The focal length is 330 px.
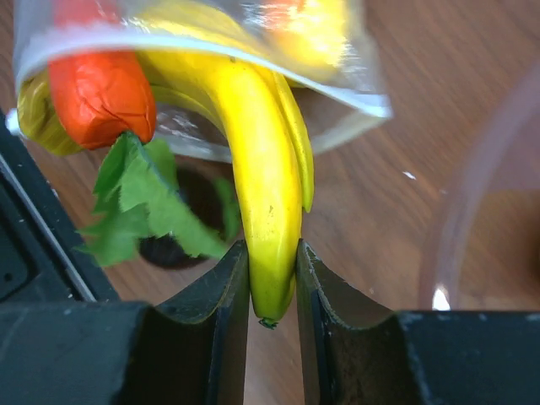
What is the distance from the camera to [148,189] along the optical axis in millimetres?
138

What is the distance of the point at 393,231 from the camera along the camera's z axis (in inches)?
9.49

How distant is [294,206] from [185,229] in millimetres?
47

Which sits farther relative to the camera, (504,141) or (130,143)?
(504,141)

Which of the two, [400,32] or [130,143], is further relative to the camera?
[400,32]

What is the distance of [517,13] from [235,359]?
1.030 ft

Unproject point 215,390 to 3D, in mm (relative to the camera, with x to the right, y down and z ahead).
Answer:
(-13, 38, 69)

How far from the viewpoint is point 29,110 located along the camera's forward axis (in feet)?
0.516

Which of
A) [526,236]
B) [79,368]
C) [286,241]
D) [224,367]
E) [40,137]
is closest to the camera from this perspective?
[79,368]

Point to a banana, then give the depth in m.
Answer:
(266, 228), 0.132 m

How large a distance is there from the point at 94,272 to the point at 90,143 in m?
0.145

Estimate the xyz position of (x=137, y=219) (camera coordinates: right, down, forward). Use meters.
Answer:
(-0.061, 0.005, 0.144)

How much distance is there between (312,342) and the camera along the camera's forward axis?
8.3 centimetres

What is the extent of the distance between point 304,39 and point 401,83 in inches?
3.76

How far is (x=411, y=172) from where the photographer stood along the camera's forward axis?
24.4 cm

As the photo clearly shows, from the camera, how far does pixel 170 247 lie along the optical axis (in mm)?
246

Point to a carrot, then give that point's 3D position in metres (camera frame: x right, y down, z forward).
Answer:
(99, 89), at (-0.073, -0.048, 0.135)

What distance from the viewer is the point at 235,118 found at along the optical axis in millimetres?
141

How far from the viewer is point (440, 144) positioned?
24.4 centimetres
